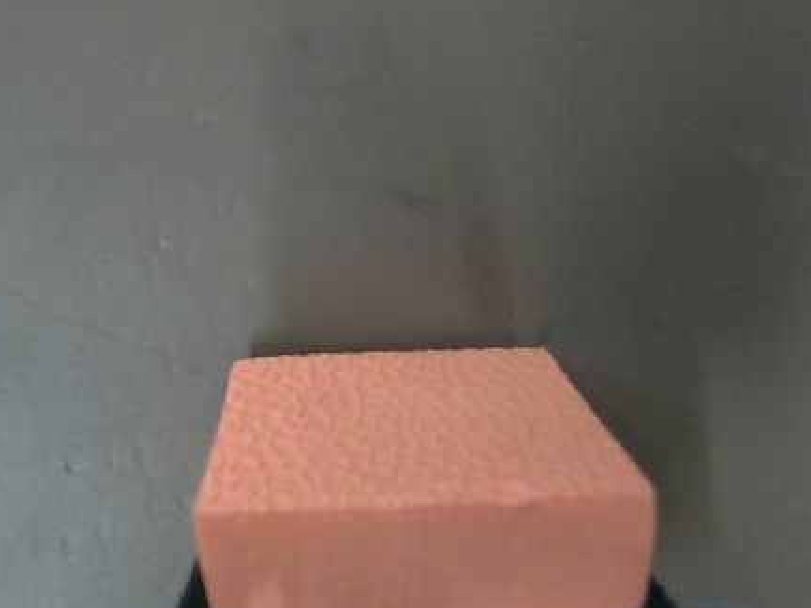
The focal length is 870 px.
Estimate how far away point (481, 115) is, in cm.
16.8
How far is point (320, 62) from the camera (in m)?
0.17
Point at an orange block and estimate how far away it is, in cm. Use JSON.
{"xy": [423, 518], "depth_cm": 11.3}
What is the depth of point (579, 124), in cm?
16.9
